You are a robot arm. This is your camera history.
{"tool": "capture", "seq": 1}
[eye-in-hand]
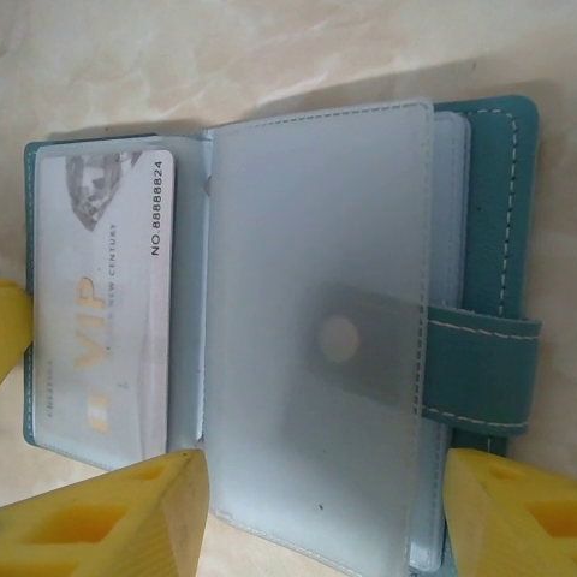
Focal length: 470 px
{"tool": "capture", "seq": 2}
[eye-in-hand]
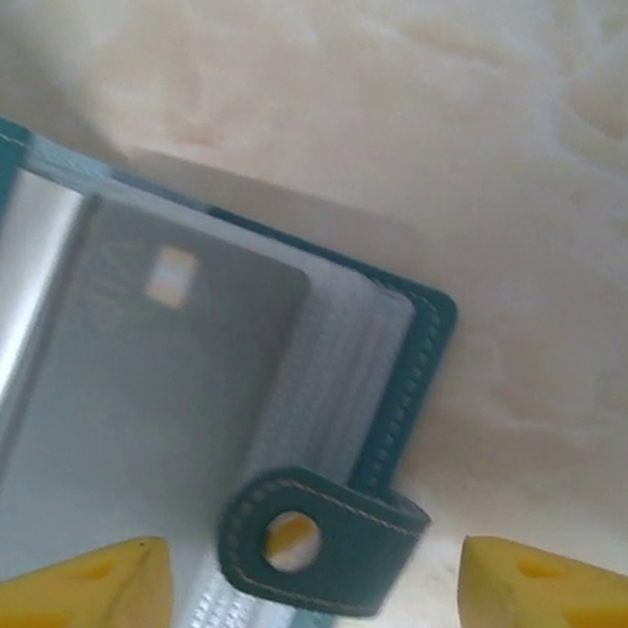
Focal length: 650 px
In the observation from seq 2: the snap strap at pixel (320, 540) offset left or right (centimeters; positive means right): 0.1
